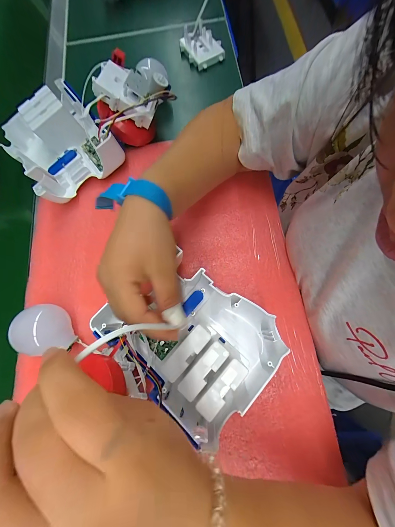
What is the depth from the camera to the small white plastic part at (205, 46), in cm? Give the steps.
Opposite edges: (185, 25), (219, 62)
Physical span parallel to the image plane: about 9.9 cm
Span in pixels = sqrt((219 - 185)^2 + (62 - 25)^2) = 50 px
Focal length: about 200 px
Distance from the camera = focal length * physical span / span in pixels = 200 * 9.9 / 50 = 39.6 cm
